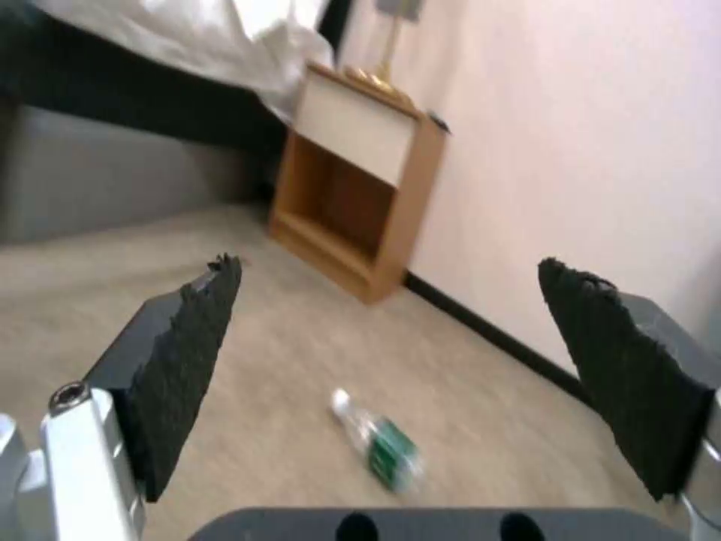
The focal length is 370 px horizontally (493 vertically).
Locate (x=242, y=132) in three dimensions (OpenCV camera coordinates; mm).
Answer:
(-365, -324, 1111)

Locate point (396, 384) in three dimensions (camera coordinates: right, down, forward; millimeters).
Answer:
(75, 183, 800)

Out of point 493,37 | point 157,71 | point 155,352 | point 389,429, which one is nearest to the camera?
point 155,352

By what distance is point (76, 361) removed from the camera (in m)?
0.510

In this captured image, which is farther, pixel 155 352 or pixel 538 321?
pixel 538 321

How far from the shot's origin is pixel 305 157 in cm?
125.9

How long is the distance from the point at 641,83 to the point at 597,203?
27.0 centimetres

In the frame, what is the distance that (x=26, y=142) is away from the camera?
24.39 inches

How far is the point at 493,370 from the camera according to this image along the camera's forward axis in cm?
106.6

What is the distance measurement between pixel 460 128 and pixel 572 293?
1.228m

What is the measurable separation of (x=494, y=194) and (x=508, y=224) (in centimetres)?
8.7

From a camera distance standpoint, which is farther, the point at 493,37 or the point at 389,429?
the point at 493,37

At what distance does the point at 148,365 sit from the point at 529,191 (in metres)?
1.260

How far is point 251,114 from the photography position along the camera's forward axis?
1108 millimetres

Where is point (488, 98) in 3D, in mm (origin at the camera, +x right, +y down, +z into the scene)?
(419, -433, 1199)

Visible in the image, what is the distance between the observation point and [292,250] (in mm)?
1182

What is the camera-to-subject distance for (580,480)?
2.554ft

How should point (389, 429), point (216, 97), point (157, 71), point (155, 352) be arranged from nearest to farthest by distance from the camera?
point (155, 352), point (389, 429), point (157, 71), point (216, 97)

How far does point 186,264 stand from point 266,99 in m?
0.454

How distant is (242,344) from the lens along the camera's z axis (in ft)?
2.286

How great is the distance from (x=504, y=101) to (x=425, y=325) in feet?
1.989

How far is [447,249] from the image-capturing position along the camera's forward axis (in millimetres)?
1292
